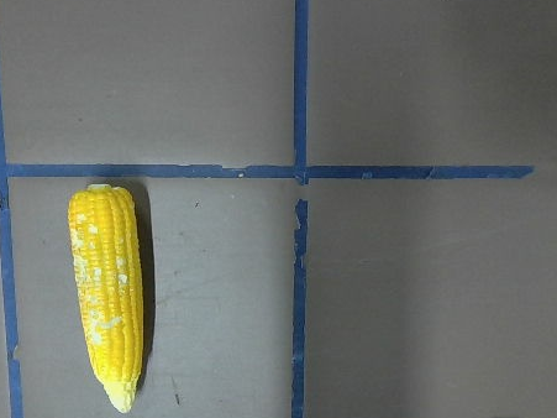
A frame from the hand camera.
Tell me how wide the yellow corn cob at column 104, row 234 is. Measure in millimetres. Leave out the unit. 47
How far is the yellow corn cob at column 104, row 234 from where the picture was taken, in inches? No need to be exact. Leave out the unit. 17
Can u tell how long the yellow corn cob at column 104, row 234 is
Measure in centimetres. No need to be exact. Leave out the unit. 19
